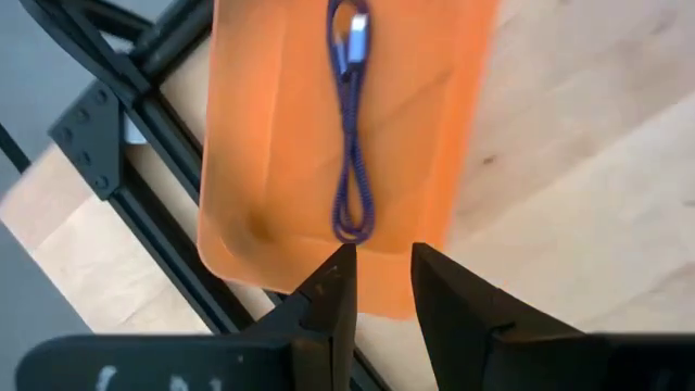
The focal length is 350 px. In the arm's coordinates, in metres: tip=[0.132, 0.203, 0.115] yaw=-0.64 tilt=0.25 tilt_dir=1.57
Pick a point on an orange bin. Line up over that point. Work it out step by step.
Orange bin: pixel (274, 139)
Spot straight below the gripper: (395, 199)
Gap right in the picture ≈ -0.083 m
Gap up in the picture ≈ 0.039 m
Picture right, in the arm's axes = (cos(yaw), sin(yaw)) = (cos(-0.64), sin(-0.64)) = (0.802, -0.597)
Picture up, in the arm's axes = (-sin(yaw), cos(yaw)) = (0.597, 0.802)
Move = gap right * picture right + gap up * picture up = -0.083 * (0.802, -0.597) + 0.039 * (0.597, 0.802) = (-0.043, 0.081) m
Goal = tip + move = (0.132, 0.203) + (-0.043, 0.081) = (0.089, 0.284) m
Length of the move = sqrt((-0.043)^2 + 0.081^2) = 0.092 m
Already lined up (within 0.02 m)? 0.092 >= 0.02, so no
